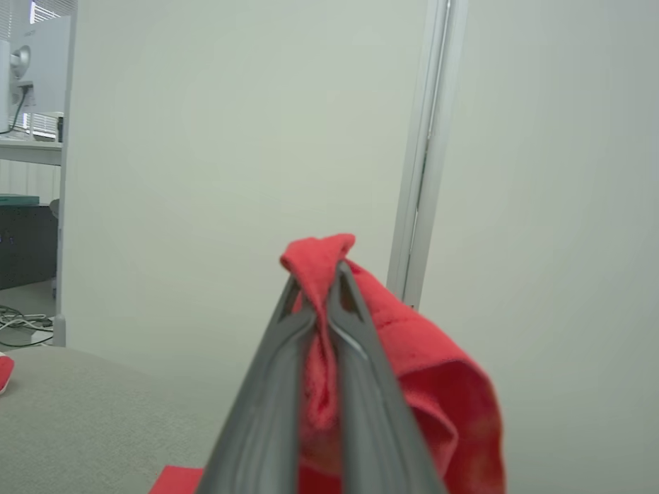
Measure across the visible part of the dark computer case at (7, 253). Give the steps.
Physical span ≈ 44.7 cm
Opposite edges: (7, 206), (7, 287)
Apparent span = 287 - 206 = 81 px
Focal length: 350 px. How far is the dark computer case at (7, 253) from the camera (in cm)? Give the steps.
Distance = focal length · physical span / apparent span = 350 · 44.7 / 81 = 193.1 cm
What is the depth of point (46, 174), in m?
2.61
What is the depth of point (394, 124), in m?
0.65
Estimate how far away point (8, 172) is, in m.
2.42
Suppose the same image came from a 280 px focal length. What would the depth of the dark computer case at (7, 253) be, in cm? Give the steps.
Distance = focal length · physical span / apparent span = 280 · 44.7 / 81 = 154.5 cm
